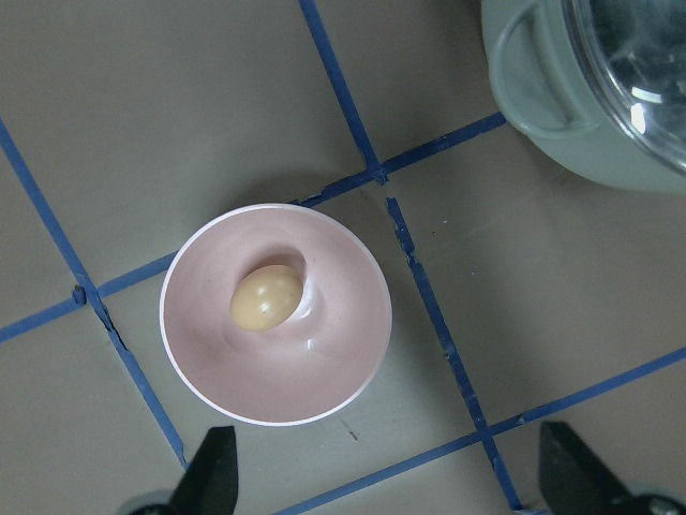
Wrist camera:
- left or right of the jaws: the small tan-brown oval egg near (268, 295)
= left
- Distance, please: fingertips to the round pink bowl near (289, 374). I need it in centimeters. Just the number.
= 22.8
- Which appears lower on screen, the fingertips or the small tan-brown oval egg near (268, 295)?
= the fingertips
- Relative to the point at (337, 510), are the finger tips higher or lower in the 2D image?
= higher
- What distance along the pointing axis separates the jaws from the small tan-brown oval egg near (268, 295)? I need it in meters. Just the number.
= 0.195
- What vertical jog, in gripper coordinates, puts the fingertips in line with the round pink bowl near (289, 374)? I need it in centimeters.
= down: 5.5
